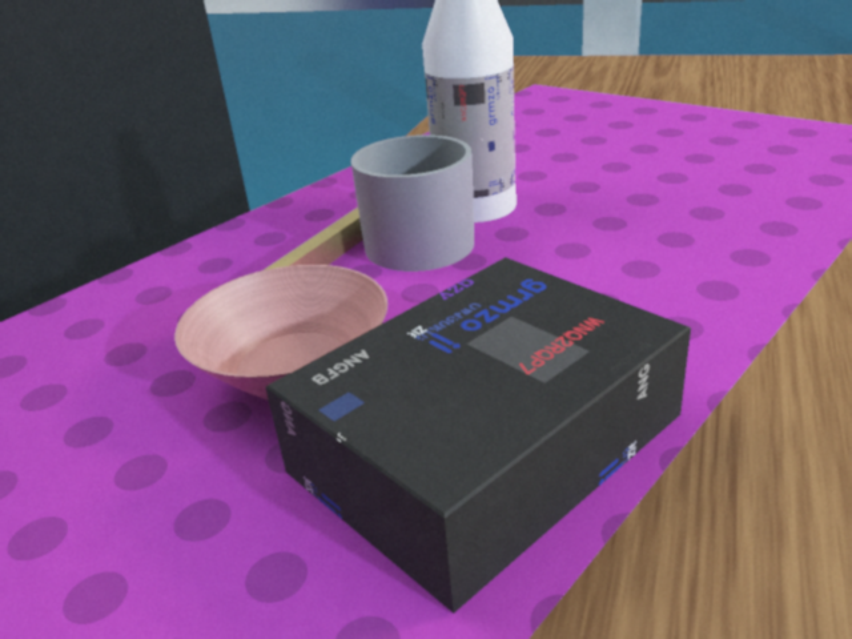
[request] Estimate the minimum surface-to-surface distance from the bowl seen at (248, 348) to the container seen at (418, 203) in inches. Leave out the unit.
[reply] 2
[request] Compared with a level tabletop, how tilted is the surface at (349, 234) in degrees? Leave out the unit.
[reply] 89
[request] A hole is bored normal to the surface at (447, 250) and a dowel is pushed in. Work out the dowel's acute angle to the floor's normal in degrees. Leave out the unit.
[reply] 88
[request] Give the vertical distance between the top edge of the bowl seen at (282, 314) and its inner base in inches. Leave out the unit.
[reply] 1
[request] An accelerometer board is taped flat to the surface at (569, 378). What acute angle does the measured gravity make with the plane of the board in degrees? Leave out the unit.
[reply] 90
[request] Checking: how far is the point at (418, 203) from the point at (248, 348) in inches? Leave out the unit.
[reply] 4
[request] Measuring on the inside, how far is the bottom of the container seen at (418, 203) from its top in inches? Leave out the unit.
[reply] 2
